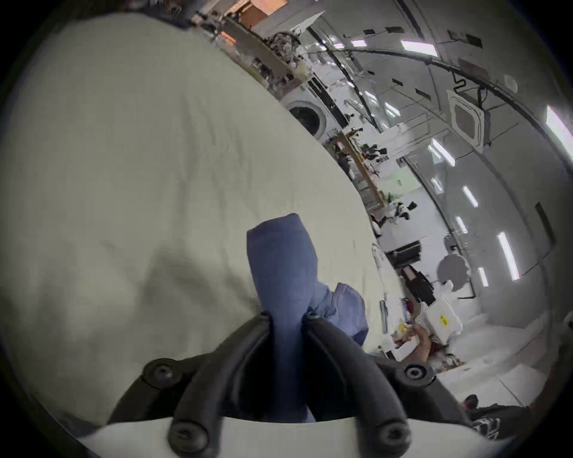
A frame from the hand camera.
Prompt: Camera distance of the point at (x=398, y=263)? Answer in cm. No need to be exact. Answer in a sentence.
Response: The point at (x=398, y=263) sits about 629 cm away.

Prompt: Along the viewing direction, how far away is the point at (x=337, y=277)? Answer in cm. No need to be exact. Answer in a sentence.
Response: That's 43 cm.

Prompt: Depth check: is the point at (x=398, y=187) in front of the point at (x=150, y=179) from the camera's point of view? Write 1 for yes and 0 for no.
Response: 0

Prompt: Distance of the point at (x=391, y=96) from the lens? Answer in cm. No need to be exact. Tell me briefly.
Response: About 534 cm.

